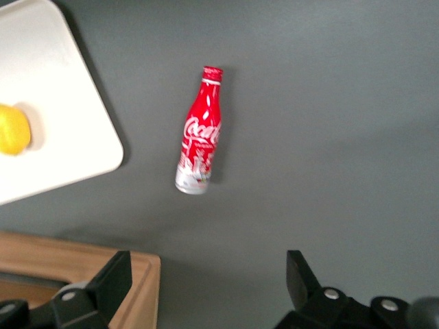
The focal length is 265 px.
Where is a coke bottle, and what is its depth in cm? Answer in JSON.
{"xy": [199, 134], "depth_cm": 37.3}
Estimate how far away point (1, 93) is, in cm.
41.8
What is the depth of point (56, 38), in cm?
38.7
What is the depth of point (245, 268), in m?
0.507
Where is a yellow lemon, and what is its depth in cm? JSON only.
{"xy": [12, 129], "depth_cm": 40.1}
